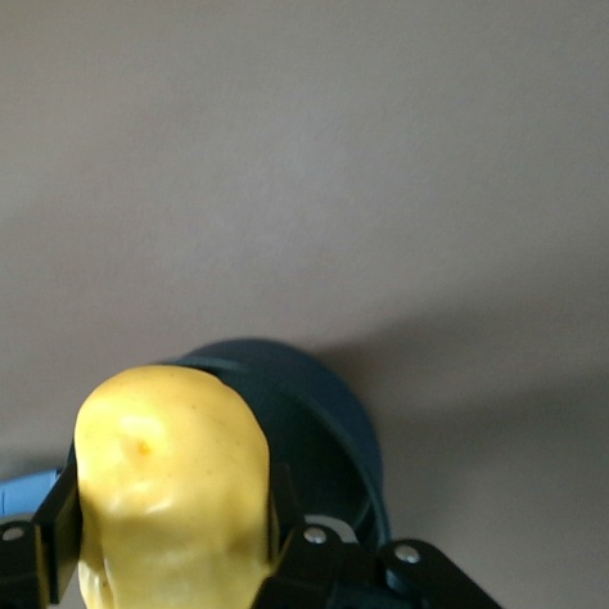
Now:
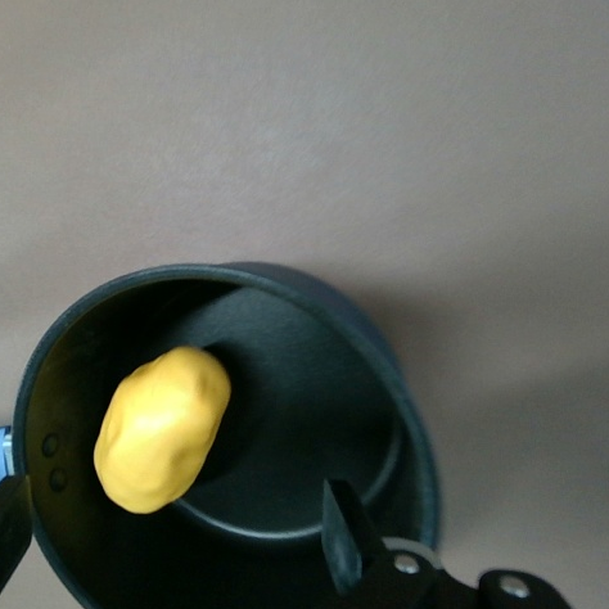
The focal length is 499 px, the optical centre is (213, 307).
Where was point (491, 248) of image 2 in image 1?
[447, 335]
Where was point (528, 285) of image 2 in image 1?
[477, 366]
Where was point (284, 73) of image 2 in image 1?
[283, 189]
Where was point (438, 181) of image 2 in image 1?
[405, 280]
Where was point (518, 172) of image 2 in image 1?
[468, 277]
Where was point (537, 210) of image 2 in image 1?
[483, 306]
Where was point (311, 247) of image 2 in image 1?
[304, 326]
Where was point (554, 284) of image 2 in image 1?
[497, 366]
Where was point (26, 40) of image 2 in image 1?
[75, 149]
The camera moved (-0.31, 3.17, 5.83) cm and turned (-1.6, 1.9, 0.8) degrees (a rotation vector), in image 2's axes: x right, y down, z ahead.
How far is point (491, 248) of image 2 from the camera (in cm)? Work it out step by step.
In image 1: (447, 335)
Lens distortion: small
Corrected for the turn = (447, 335) rotated by (1.6, -1.9, -0.8) degrees = (427, 318)
Disparity in y = 318 − 248 = 70 px
Pixels from centre = 318 − 307 = 11 px
Depth = (focal length × move down − pixels from centre × move ahead) ÷ disparity = (499 × 3.17 − 11 × 5.83) ÷ 70 = (1581.83 − 64.13) ÷ 70 = 1517.7 ÷ 70 = 21.7 cm
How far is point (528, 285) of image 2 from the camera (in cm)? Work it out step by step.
In image 1: (477, 366)
Lens distortion: small
Corrected for the turn = (477, 366) rotated by (1.6, -1.9, -0.8) degrees = (456, 348)
Disparity in x = 456 − 528 = -72 px
Pixels from centre = 456 − 213 = 243 px
Depth = (focal length × move right − pixels from centre × move ahead) ÷ disparity = (499 × (-0.31) − 243 × 5.83) ÷ (-72) = (-154.69 − 1416.69) ÷ (-72) = -1571.38 ÷ (-72) = 21.8 cm
